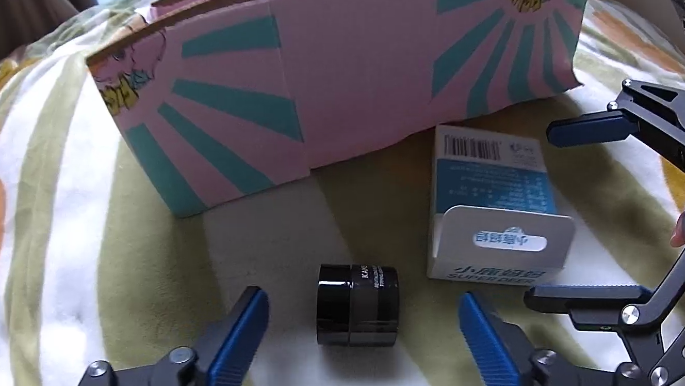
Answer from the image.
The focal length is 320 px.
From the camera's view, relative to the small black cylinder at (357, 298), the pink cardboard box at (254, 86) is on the left.
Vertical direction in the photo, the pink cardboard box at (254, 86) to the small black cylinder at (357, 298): down.
